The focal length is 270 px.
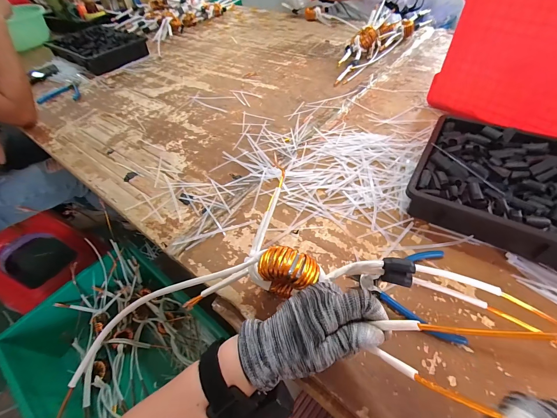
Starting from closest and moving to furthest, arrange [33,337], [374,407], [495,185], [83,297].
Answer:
[374,407]
[495,185]
[33,337]
[83,297]

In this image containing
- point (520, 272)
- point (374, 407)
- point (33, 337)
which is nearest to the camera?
point (374, 407)

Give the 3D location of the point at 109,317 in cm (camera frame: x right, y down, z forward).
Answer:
(-56.5, 36.4, 89.5)

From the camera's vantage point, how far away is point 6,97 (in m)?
0.678

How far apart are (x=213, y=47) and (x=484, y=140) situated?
1000mm

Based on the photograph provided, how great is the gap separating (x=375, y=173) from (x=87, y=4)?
1.610 metres

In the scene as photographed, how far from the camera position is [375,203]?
46.2 cm

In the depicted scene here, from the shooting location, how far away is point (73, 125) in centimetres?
73.3

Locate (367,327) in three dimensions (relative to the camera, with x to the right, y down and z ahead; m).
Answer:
(0.077, 0.102, 0.232)

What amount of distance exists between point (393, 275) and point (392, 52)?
0.857 m

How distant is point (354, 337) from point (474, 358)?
0.646ft

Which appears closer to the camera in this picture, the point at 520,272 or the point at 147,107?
the point at 520,272

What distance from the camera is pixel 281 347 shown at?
235 mm

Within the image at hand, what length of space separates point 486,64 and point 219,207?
593 mm

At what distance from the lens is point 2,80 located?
67.7 cm

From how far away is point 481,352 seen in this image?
31.9 centimetres

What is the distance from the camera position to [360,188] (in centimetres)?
49.3

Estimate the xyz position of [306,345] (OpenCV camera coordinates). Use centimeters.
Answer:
(2.3, 11.6, 22.6)

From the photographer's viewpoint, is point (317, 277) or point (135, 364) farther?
point (135, 364)

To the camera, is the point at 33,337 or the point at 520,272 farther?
the point at 33,337

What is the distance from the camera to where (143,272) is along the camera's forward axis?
3.261ft

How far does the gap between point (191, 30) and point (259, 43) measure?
411 mm

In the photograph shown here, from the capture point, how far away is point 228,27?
1.220m
